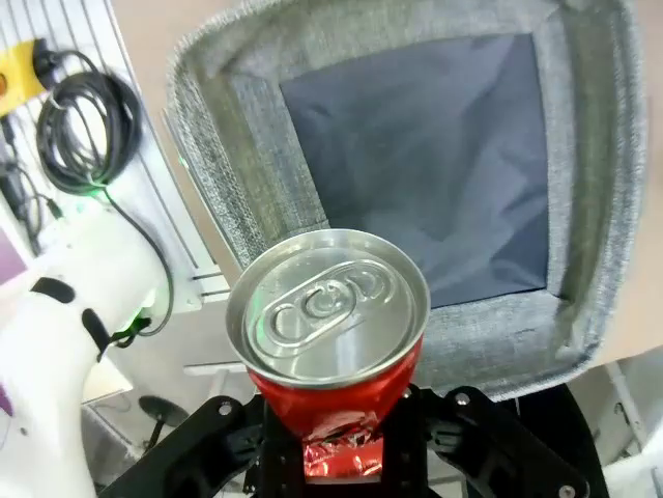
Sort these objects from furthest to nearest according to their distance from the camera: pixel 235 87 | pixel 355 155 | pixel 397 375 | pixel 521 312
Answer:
pixel 521 312 → pixel 355 155 → pixel 235 87 → pixel 397 375

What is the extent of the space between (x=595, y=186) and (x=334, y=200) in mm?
176

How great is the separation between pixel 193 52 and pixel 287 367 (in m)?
0.136

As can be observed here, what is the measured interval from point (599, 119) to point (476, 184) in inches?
3.74

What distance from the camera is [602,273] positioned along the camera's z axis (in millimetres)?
199

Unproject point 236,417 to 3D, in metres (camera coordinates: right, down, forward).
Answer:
(-0.027, 0.045, 0.096)

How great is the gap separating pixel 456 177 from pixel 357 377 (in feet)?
0.627

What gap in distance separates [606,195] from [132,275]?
47.1cm

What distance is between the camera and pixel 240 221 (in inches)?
7.32

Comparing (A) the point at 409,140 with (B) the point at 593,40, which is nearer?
(B) the point at 593,40

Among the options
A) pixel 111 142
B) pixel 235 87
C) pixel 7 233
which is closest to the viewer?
pixel 235 87

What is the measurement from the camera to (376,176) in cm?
24.2

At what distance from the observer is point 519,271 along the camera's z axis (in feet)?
0.892

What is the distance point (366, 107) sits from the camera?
215 millimetres

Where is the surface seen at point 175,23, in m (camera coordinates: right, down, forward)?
(-0.100, -0.150, 0.194)

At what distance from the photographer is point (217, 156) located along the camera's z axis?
17.0cm

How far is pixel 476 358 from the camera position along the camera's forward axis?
292 mm

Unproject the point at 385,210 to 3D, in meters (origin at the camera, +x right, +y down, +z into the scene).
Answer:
(0.037, -0.032, 0.255)

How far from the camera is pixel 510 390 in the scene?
25.4cm

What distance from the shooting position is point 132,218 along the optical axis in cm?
42.3

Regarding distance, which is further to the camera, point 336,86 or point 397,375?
point 336,86

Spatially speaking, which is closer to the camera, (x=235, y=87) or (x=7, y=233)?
(x=235, y=87)

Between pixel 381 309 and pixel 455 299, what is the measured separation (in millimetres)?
224
